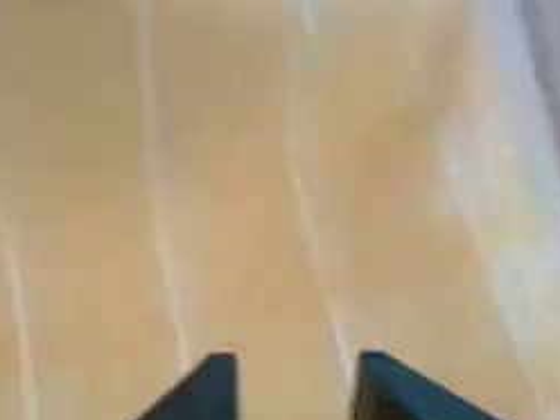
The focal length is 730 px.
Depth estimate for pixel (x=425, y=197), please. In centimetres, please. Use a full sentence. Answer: Looking through the camera, pixel (x=425, y=197) is about 18.3 centimetres away.
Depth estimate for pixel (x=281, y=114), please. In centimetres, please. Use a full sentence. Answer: Looking through the camera, pixel (x=281, y=114) is about 19.2 centimetres away.
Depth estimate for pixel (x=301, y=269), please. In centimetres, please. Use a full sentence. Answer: Looking through the camera, pixel (x=301, y=269) is about 17.2 centimetres away.
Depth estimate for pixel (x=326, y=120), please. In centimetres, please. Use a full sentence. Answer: Looking through the camera, pixel (x=326, y=120) is about 19.2 centimetres away.
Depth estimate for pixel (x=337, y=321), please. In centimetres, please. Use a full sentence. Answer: Looking through the camera, pixel (x=337, y=321) is about 16.6 centimetres away.
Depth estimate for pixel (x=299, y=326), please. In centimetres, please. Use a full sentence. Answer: Looking through the camera, pixel (x=299, y=326) is about 16.5 centimetres away.
